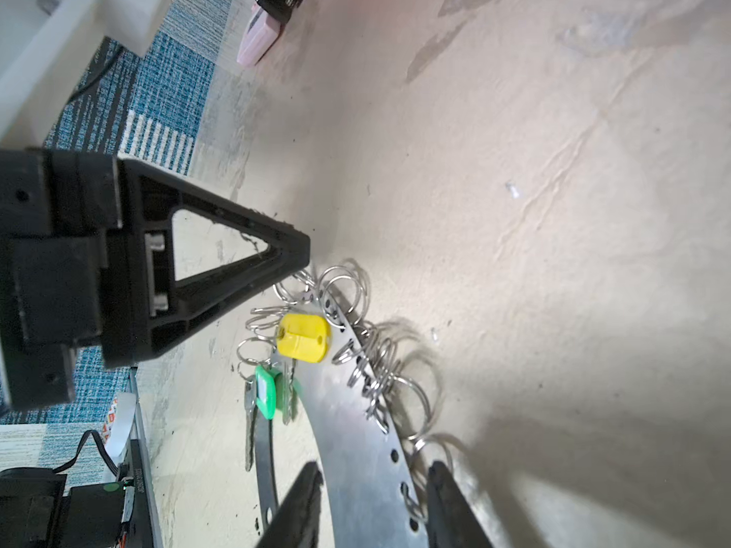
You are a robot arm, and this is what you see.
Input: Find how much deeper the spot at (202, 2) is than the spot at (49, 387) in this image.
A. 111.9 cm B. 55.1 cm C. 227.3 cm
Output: B
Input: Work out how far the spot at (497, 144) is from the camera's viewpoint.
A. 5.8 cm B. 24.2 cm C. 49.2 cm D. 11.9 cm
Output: D
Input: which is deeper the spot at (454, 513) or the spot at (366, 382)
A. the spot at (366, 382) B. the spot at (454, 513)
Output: A
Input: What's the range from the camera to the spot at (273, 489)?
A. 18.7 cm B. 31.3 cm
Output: A
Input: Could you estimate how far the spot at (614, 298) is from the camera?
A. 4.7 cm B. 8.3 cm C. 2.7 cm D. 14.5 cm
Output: B
